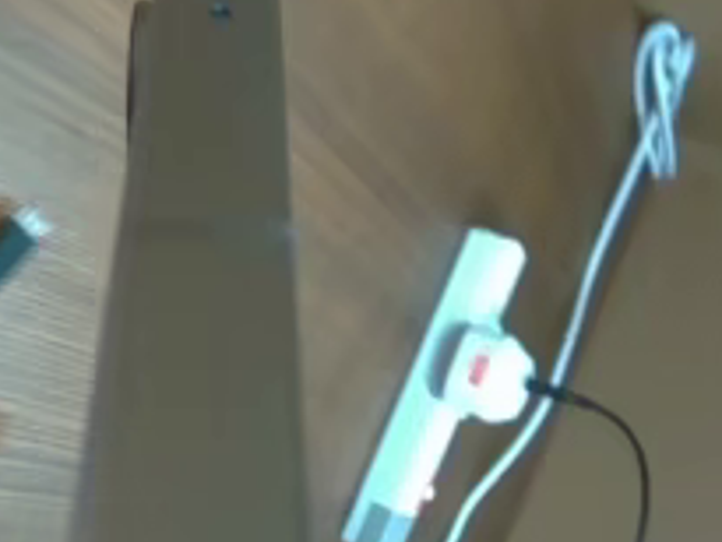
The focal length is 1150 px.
Find the distance between the spot at (79, 265) and the spot at (674, 515). Use a full sentence. Measured in 3D, the distance from the spot at (79, 265) to the spot at (674, 515) is 0.767 m.
The spot at (33, 8) closer than the spot at (540, 86)? Yes.
Range to the spot at (674, 515)? Use a full sentence. The distance between the lens and the spot at (674, 515) is 1.011 m.
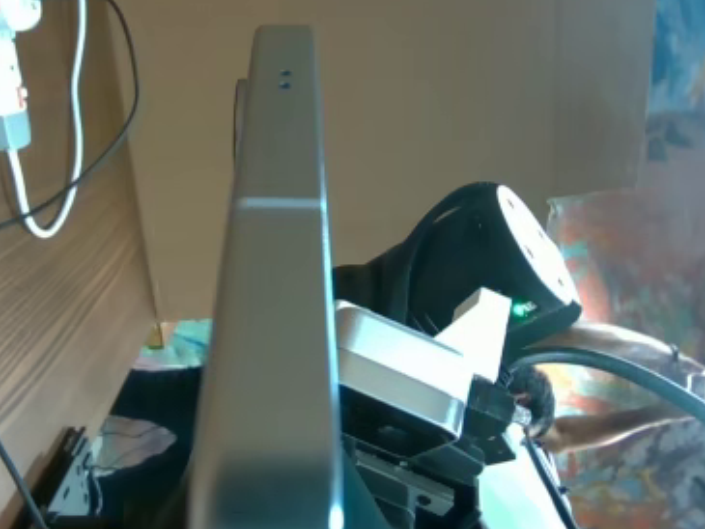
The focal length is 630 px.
Find the distance between the spot at (194, 20) and the spot at (97, 470). Use a full sentence. Measured in 3D, the distance from the spot at (194, 20) to the spot at (97, 470) is 0.621 m.
The spot at (105, 253) closer than the spot at (97, 470)? No.
Range to the spot at (194, 20)? Use a full sentence. The distance between the lens and the spot at (194, 20) is 0.875 m.
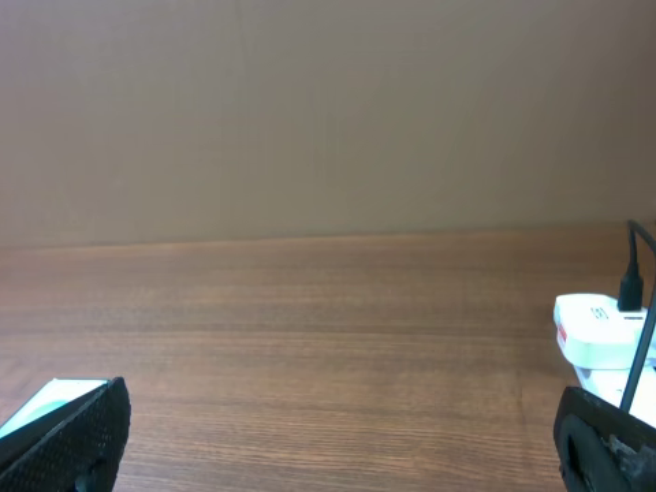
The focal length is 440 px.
Find the distance between the spot at (172, 387) and the spot at (112, 253). Use a full sentence. Measured in 3D, the distance from the spot at (172, 387) to the spot at (112, 253) is 0.379 m.
The spot at (118, 364) closer than the spot at (84, 448)? No.
Range to the spot at (172, 387)? Use a full sentence. The distance between the lens and the spot at (172, 387) is 0.393 m.
